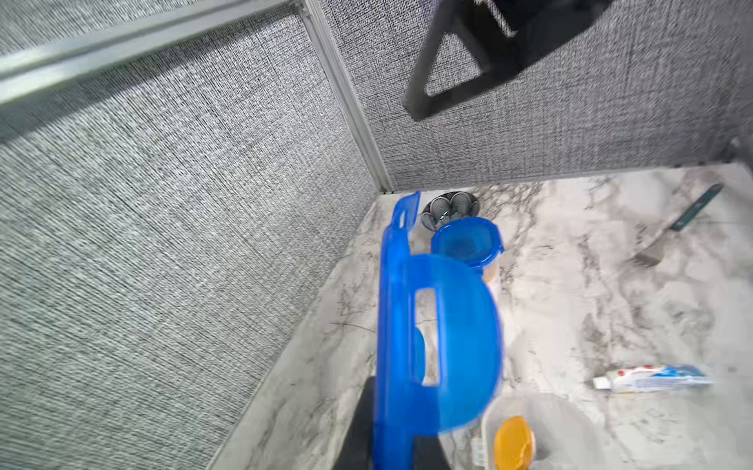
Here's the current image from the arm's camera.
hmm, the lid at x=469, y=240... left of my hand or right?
Right
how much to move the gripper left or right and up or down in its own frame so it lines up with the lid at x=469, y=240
Right: 0.102 m and down: 0.058 m
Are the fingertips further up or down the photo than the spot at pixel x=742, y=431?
Up
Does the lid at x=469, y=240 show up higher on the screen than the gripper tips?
Yes
